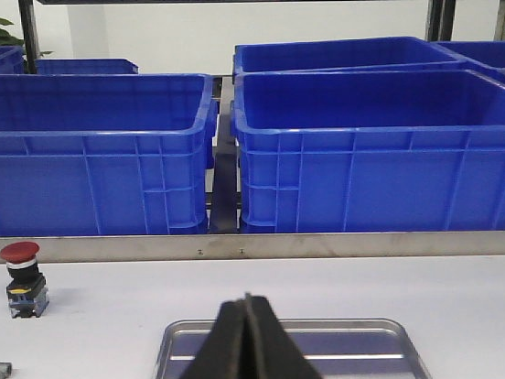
Q: The tray at column 408, row 356 sideways from the fingers: how far?
A: Right by 15 centimeters.
Q: Does the TCP fall short of the tray at column 408, row 356 after 10 centimeters along its heading?
A: Yes.
